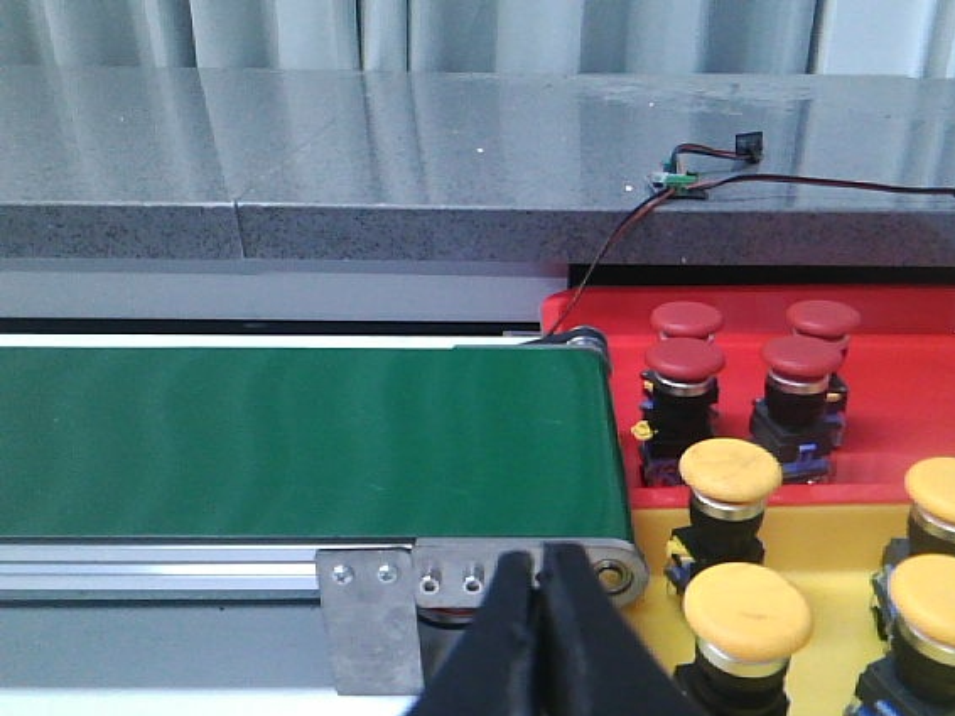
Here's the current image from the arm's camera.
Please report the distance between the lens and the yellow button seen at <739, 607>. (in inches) 10.0 in
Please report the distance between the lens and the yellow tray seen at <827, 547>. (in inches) 14.7 in
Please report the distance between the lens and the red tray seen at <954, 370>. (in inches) 21.4 in
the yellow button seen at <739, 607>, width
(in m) 0.037 m
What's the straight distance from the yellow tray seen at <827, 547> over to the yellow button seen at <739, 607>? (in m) 0.138 m
